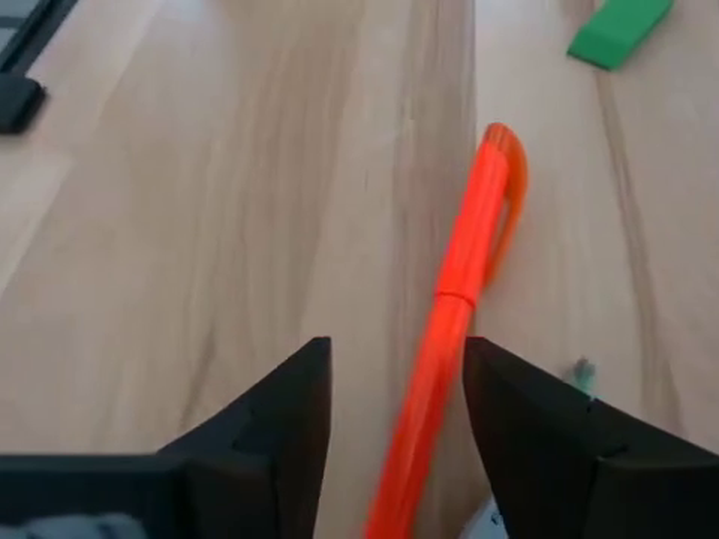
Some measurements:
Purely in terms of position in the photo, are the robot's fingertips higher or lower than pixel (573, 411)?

The robot's fingertips are higher in the photo.

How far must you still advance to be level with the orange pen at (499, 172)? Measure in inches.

The orange pen at (499, 172): 2.0 in.

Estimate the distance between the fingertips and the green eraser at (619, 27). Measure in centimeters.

The gap is 15.9 cm.

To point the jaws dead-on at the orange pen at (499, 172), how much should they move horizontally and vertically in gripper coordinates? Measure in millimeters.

Go 34 mm right and 33 mm up.

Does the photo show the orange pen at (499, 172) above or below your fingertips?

In the photo, the orange pen at (499, 172) is above the fingertips.

